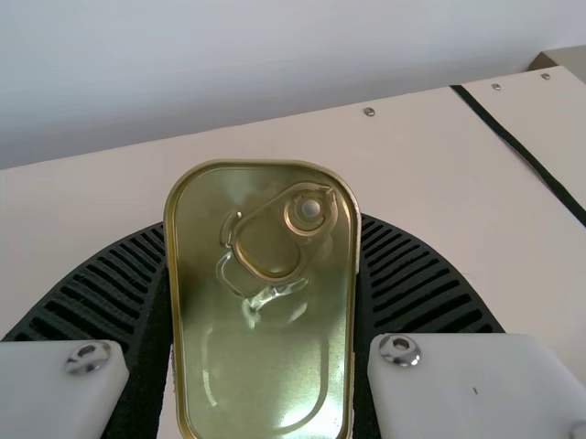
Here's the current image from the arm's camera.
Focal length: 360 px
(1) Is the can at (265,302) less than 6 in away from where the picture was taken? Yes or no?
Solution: Yes.
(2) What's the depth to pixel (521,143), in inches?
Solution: Estimated at 18.6 in.
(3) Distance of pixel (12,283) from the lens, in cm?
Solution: It's 24.6 cm away.
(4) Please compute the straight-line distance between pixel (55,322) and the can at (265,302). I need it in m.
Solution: About 0.052 m, straight-line.
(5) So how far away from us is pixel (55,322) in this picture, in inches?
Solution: Somewhere near 3.1 in.
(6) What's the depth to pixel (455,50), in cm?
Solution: 54.8 cm, roughly.
